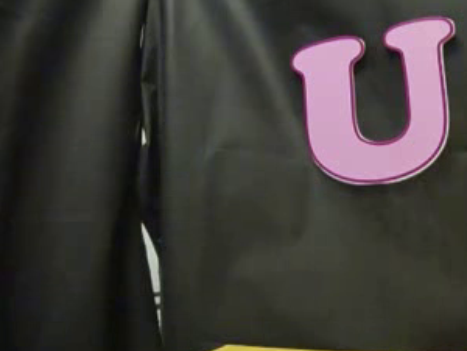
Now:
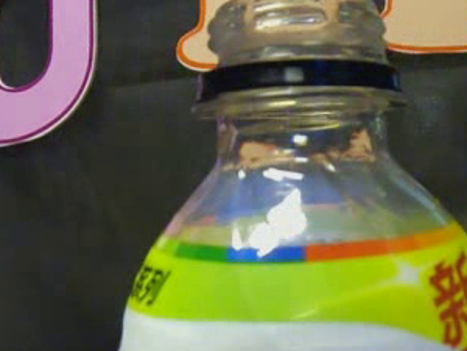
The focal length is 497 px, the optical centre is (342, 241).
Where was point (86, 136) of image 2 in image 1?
[435, 184]
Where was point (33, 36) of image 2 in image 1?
[386, 102]
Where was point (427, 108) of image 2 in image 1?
out of view
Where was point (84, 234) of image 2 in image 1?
[431, 256]
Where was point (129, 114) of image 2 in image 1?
out of view
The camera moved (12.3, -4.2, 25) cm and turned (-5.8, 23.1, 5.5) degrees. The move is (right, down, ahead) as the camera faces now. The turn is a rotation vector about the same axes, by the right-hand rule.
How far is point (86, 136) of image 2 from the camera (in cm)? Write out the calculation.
In image 1: (435, 184)
Lens distortion: too large to triangulate
Depth by eye: about 51.7 cm
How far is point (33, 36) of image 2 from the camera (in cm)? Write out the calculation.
In image 1: (386, 102)
Lens distortion: too large to triangulate
Depth by eye: about 49.0 cm
